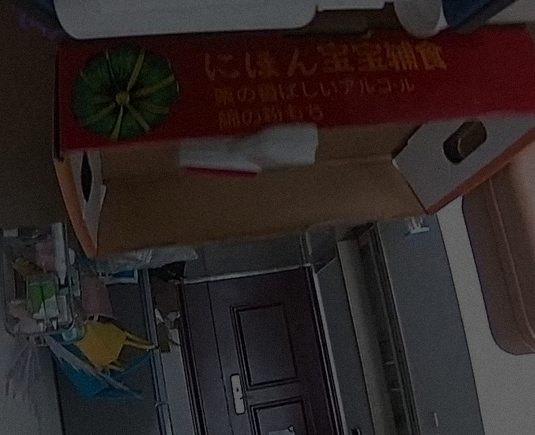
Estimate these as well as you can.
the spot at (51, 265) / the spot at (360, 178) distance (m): 1.61
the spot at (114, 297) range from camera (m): 2.96
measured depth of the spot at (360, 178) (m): 0.58
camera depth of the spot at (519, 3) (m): 0.28
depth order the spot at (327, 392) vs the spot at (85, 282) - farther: spot at (327, 392)
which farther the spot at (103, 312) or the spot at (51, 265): spot at (103, 312)
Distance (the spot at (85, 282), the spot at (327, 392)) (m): 2.84
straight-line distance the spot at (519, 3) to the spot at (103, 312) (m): 2.55
